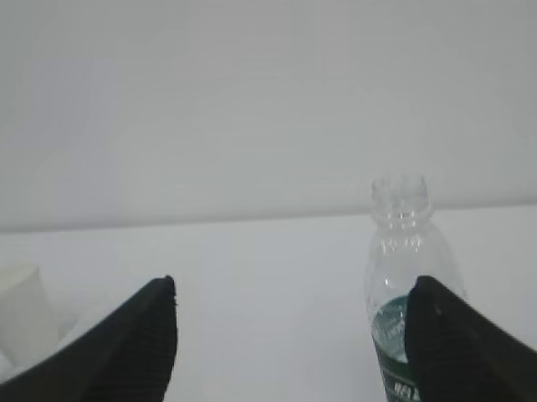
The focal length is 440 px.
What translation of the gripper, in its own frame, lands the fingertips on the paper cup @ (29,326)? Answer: 24.8 centimeters left, 22.0 centimeters down, 25.5 centimeters forward
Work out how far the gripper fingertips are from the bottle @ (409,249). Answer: 15.0 centimeters
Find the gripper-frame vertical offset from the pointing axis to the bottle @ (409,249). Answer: 5.7 centimeters down
